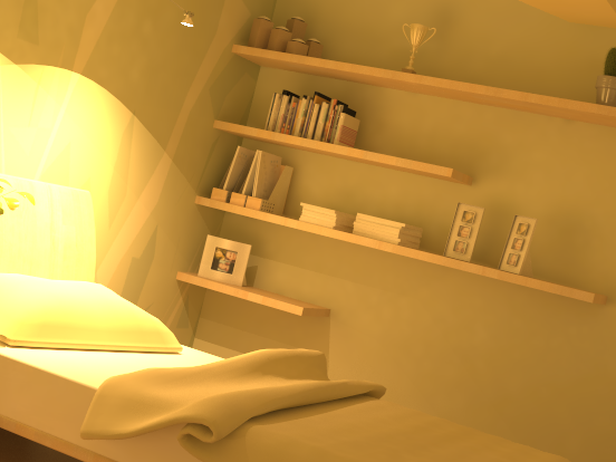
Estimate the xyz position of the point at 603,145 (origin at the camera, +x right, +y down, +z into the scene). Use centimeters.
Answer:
(136, -39, 448)

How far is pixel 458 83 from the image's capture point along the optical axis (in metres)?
4.51

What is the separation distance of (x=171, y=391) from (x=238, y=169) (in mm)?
2331

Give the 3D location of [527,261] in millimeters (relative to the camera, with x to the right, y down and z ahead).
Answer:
(1000, 140, 4465)

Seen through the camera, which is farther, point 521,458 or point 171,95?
point 171,95

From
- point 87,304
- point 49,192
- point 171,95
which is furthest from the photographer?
point 171,95

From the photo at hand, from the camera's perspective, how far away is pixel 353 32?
5126mm

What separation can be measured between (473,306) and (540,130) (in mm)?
896

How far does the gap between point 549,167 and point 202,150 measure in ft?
5.72

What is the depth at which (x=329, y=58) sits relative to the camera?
5.17 meters

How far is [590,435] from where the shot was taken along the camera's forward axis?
439cm

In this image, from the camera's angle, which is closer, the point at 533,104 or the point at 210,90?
the point at 533,104

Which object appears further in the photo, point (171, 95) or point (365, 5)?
point (365, 5)

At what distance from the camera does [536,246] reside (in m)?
4.58

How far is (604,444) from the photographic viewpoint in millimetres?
4354

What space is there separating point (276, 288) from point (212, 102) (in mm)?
1016

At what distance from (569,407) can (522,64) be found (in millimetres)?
1630

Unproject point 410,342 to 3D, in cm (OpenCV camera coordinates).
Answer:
(50, 54, 482)

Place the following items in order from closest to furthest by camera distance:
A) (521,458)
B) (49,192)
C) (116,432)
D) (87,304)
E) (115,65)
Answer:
1. (116,432)
2. (521,458)
3. (87,304)
4. (49,192)
5. (115,65)

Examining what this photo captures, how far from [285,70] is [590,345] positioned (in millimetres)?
2148

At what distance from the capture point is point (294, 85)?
207 inches

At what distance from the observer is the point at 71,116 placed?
13.8ft

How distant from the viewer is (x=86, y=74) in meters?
4.23
